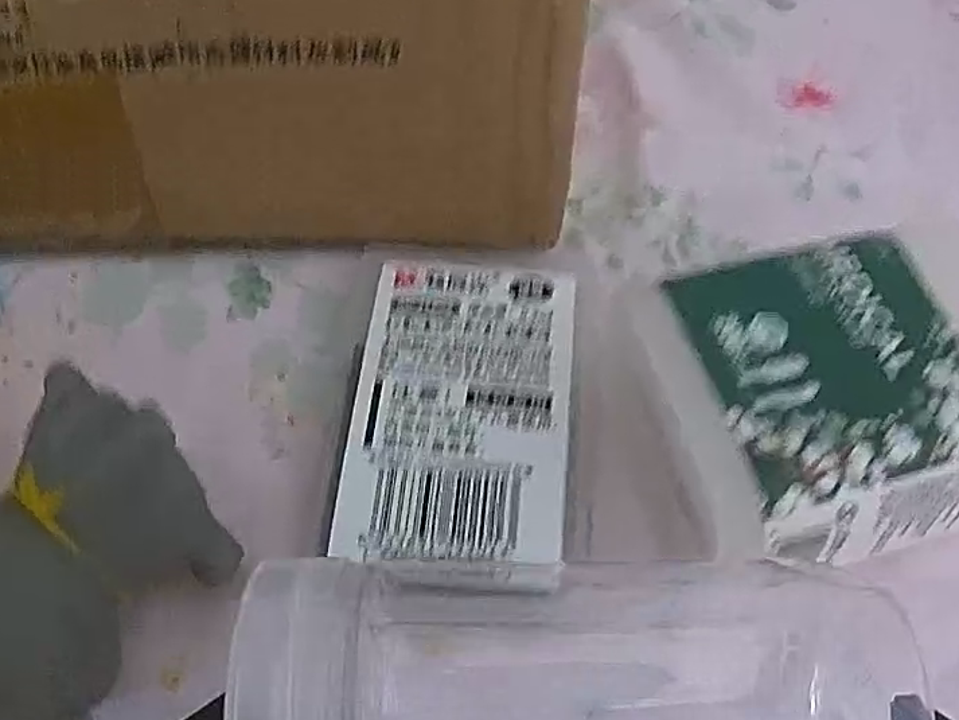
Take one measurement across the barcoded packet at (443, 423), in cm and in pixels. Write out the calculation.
Actual size ≈ 4.5 cm
Opposite edges: (349, 416), (568, 434)
Apparent size = √((568 - 349)² + (434 - 416)²) = 220 px
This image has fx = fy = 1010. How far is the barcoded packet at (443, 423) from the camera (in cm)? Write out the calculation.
Depth = focal length × actual size / apparent size = 1010 × 4.5 / 220 = 20.7 cm
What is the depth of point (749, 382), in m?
0.177
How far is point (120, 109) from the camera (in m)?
0.189
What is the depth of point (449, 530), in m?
0.190
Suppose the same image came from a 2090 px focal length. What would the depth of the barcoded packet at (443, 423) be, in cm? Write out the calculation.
Depth = focal length × actual size / apparent size = 2090 × 4.5 / 220 = 42.8 cm
